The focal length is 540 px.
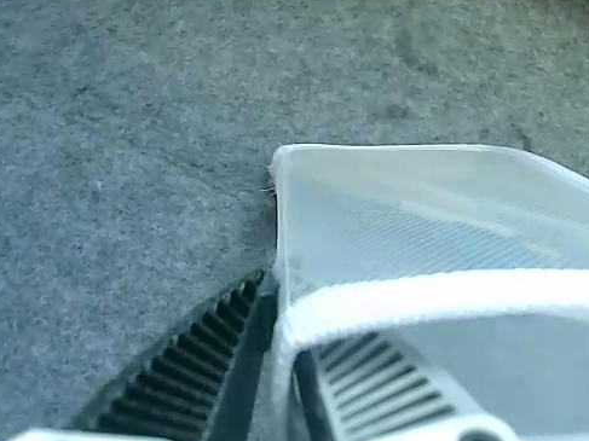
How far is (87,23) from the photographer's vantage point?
328mm

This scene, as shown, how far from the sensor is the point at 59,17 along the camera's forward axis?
12.94 inches

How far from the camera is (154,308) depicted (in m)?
0.274

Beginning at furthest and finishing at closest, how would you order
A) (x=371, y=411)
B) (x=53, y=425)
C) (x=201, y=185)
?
(x=201, y=185), (x=53, y=425), (x=371, y=411)

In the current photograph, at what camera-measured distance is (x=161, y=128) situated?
1.007ft

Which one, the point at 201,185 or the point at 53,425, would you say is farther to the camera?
the point at 201,185

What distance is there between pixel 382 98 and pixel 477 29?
0.267ft

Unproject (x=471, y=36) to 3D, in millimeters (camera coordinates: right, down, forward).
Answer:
(110, -115, 337)

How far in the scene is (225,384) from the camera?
9.8 centimetres

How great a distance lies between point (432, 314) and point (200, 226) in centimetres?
20.6

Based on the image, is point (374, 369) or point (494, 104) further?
point (494, 104)

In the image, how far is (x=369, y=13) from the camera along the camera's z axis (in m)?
0.340

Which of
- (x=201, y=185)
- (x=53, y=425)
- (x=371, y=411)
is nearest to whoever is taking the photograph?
(x=371, y=411)

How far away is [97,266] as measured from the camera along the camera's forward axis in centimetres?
28.0

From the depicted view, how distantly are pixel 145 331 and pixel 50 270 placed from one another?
0.193 feet

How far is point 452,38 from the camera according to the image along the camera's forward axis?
0.336m

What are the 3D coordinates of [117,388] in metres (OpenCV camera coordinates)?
(-0.030, 0.028, 0.094)

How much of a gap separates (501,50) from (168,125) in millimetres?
207

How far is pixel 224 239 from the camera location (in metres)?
0.287

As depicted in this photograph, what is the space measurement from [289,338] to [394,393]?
2.3 centimetres

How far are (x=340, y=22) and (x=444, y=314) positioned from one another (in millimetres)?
278

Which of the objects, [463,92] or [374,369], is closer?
[374,369]

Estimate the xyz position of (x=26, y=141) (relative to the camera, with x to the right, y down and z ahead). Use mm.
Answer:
(-147, -43, 301)
